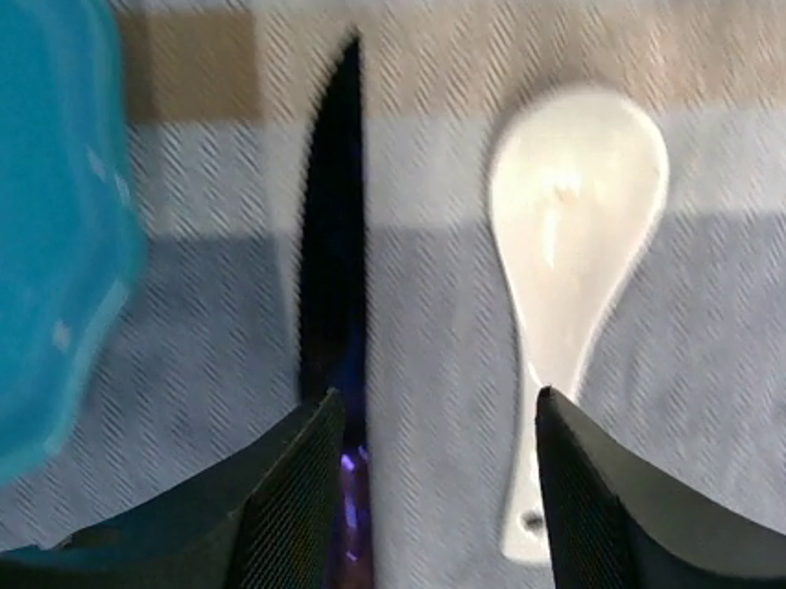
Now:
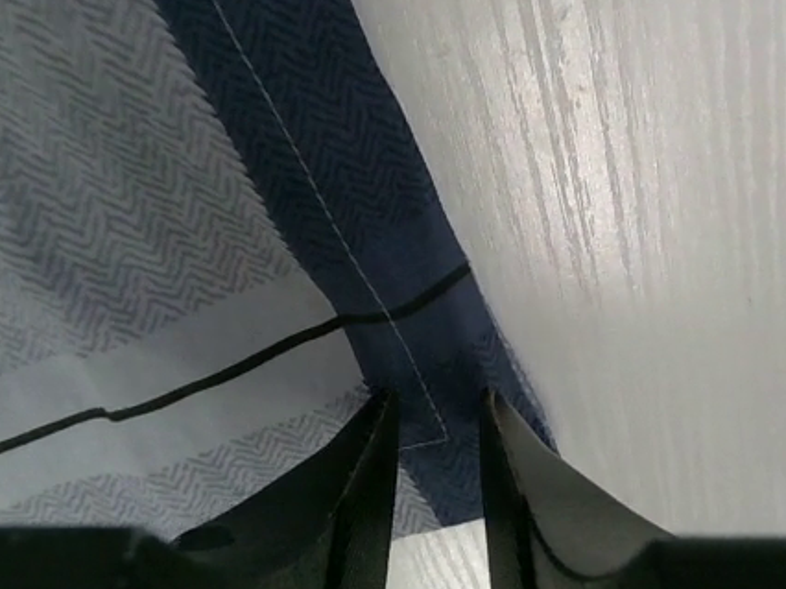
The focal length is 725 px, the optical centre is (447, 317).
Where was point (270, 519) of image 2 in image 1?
on the gripper
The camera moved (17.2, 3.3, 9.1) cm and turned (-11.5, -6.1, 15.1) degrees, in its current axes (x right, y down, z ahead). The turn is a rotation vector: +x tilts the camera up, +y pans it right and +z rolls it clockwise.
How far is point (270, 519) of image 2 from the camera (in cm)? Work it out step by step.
In image 1: it moves with the camera, so can't triangulate
Depth by eye: about 8.2 cm
